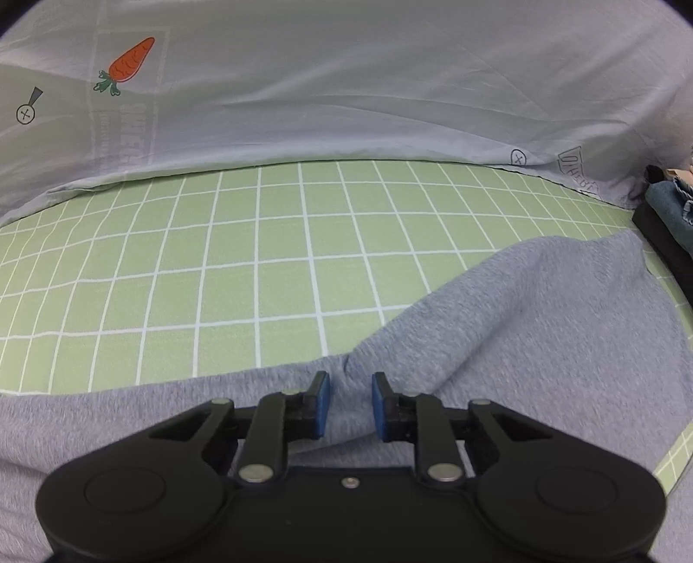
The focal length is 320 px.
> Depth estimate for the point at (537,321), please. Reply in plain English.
I'd estimate 20.8cm.
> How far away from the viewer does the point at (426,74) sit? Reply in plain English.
Maybe 27.4cm.
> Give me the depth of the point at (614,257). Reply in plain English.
It's roughly 26.3cm from the lens.
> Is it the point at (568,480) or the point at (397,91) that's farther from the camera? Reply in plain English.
The point at (397,91) is further.
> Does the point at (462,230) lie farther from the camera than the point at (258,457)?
yes
